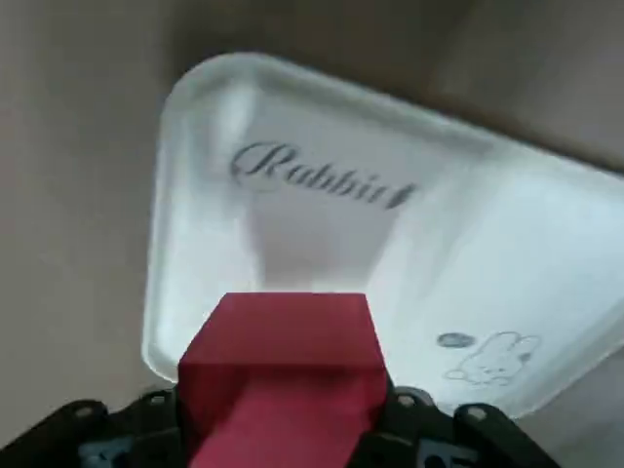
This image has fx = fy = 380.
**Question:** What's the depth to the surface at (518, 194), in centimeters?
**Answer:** approximately 19.0 centimeters

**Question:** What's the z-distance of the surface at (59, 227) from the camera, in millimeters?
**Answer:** approximately 190 millimeters

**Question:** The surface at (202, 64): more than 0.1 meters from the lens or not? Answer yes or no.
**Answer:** yes

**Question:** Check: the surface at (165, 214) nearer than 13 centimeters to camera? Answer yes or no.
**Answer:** no

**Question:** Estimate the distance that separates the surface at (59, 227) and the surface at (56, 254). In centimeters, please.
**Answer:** approximately 2.0 centimeters

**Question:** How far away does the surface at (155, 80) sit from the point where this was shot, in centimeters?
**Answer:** approximately 15.0 centimeters

